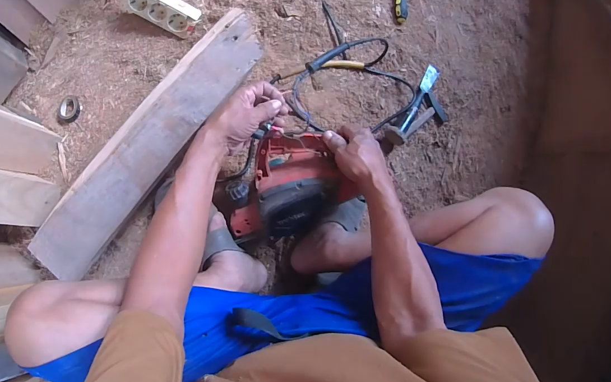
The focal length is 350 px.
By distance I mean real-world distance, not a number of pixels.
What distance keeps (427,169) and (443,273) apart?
0.40m

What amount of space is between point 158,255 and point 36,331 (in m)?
0.18

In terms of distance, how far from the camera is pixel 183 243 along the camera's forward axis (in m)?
0.40

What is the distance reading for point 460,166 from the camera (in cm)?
79.3

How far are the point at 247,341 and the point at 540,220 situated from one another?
1.411ft

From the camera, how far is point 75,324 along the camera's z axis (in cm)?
31.2

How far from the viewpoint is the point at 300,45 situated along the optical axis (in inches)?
26.00

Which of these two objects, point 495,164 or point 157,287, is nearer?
point 157,287

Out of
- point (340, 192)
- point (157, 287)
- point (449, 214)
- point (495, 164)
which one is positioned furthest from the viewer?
point (495, 164)

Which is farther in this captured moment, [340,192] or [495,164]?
[495,164]

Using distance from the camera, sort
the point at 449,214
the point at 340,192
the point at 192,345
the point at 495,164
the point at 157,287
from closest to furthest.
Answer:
the point at 157,287, the point at 192,345, the point at 449,214, the point at 340,192, the point at 495,164

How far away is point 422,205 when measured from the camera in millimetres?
766

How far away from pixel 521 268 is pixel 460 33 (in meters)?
0.65

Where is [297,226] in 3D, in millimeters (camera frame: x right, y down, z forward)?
(-12, 59, 577)

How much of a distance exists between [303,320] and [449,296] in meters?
0.20

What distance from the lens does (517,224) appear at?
40.6cm

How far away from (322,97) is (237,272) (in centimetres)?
37.9

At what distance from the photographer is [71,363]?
288mm

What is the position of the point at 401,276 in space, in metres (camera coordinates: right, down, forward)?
(0.122, 0.108, 0.415)

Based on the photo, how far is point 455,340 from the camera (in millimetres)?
329

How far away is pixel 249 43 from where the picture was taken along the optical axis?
21.79 inches

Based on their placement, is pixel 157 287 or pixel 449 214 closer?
pixel 157 287

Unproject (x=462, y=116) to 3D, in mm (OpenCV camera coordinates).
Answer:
(397, -172, 787)
